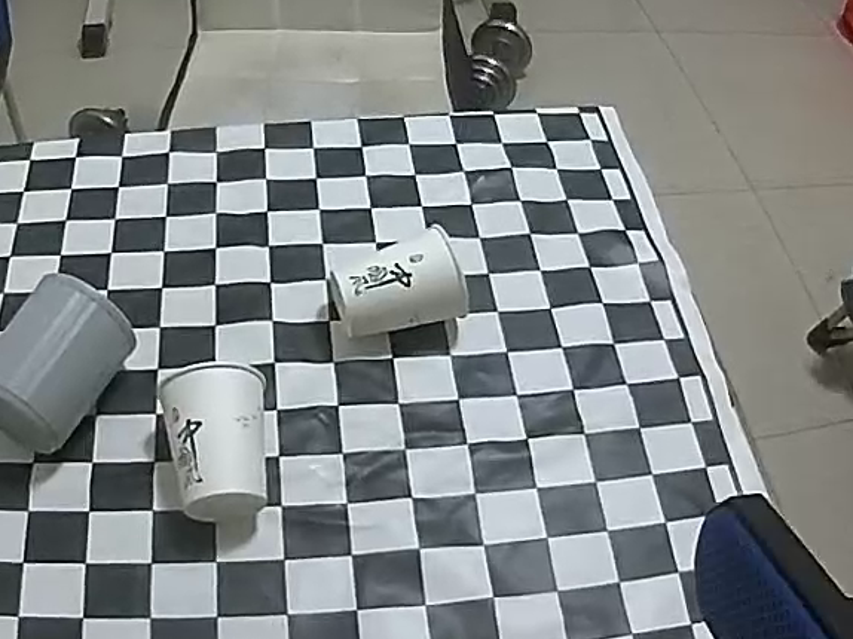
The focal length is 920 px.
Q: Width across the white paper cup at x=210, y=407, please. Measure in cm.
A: 6.1 cm
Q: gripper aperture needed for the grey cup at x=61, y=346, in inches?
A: 3.1 in
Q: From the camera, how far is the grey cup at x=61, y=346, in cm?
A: 59.6 cm
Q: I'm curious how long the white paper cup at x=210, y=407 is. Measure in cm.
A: 10.2 cm
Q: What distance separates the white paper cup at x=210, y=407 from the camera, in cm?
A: 57.7 cm
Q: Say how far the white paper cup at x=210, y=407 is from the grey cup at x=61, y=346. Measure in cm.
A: 11.0 cm
